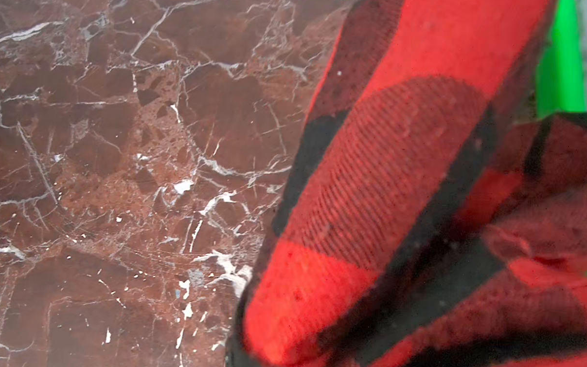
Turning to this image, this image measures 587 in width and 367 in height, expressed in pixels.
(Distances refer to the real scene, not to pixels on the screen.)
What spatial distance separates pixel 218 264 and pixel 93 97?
27.5cm

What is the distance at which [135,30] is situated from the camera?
1.487ft

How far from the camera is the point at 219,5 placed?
1.474 ft

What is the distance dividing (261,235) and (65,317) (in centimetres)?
21.5

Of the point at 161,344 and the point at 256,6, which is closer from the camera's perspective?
the point at 161,344

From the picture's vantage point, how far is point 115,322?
0.30 m

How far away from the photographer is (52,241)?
0.34 metres

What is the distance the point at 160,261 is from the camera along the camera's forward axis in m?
0.32

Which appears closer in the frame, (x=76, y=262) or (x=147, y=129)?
(x=76, y=262)

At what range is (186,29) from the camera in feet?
1.45

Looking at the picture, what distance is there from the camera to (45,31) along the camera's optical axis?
479mm

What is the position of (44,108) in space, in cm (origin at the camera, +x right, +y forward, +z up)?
(-32.6, 42.1, 9.0)

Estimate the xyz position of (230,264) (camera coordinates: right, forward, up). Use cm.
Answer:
(-6.2, 31.0, -7.4)

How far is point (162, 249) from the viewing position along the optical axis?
0.33 metres

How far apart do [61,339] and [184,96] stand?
27.9 cm

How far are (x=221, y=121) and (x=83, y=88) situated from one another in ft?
0.67

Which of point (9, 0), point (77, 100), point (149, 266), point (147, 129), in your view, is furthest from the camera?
point (9, 0)

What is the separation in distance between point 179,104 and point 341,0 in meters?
0.23

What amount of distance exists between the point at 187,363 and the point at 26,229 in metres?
0.24

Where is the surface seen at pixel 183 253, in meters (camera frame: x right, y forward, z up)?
(-0.112, 0.320, -0.067)

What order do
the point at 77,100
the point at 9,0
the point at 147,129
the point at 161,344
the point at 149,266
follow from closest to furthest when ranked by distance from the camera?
the point at 161,344 → the point at 149,266 → the point at 147,129 → the point at 77,100 → the point at 9,0

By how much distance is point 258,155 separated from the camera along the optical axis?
13.92 inches

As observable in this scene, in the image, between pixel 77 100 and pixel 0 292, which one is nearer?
pixel 0 292
